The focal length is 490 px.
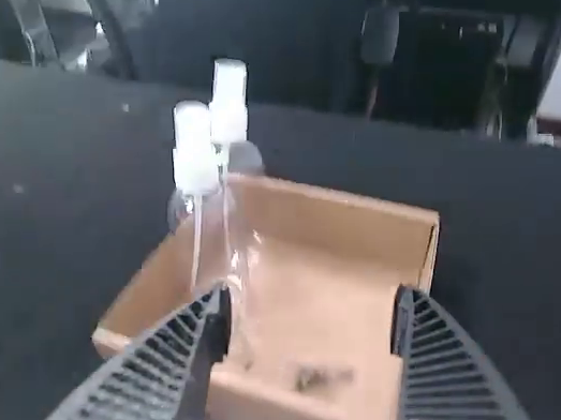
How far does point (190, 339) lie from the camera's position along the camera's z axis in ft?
0.36

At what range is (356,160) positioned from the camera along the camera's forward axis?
41.2 centimetres

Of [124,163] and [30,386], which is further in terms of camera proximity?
[124,163]

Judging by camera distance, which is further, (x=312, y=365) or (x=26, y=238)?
(x=26, y=238)

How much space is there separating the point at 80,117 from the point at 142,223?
0.583 feet

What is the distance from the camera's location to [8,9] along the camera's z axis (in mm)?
1793

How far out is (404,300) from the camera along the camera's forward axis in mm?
120

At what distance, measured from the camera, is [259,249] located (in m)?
0.34

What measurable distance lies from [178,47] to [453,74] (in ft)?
2.68

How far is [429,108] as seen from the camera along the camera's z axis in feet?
4.52

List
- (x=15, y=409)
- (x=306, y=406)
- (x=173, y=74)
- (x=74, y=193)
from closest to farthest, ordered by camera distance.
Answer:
1. (x=306, y=406)
2. (x=15, y=409)
3. (x=74, y=193)
4. (x=173, y=74)

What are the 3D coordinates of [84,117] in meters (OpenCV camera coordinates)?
(-0.195, -0.092, 0.483)

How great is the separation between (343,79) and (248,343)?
578 millimetres

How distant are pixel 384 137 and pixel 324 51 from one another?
354 mm

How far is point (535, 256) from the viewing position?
328 millimetres

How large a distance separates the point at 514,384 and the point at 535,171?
189 millimetres

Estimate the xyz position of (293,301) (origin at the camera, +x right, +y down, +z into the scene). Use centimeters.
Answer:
(0.8, 5.8, 30.9)

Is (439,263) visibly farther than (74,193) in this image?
No

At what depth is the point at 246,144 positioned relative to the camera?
11.13 inches

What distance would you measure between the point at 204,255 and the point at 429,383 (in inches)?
8.26

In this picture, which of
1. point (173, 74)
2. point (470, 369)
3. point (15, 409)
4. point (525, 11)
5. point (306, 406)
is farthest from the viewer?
point (525, 11)

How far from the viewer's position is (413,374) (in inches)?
3.77

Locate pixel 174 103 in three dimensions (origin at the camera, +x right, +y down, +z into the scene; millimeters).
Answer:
(-107, -108, 491)
